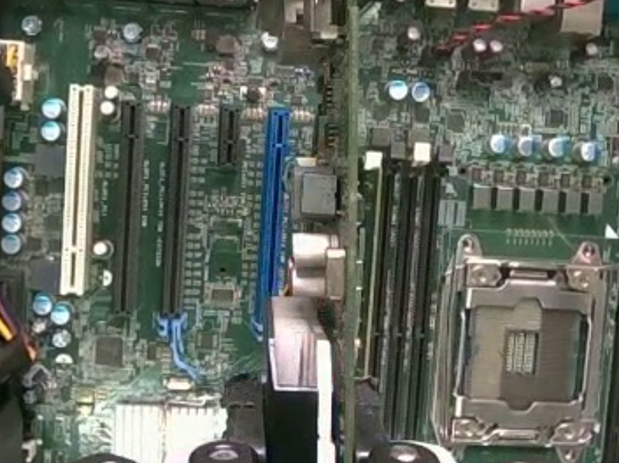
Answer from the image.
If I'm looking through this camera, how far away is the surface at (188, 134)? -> about 28.7 cm
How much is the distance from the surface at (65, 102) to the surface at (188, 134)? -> about 5.3 cm
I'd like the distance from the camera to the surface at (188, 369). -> about 28.6 cm
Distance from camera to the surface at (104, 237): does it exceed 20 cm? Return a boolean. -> true
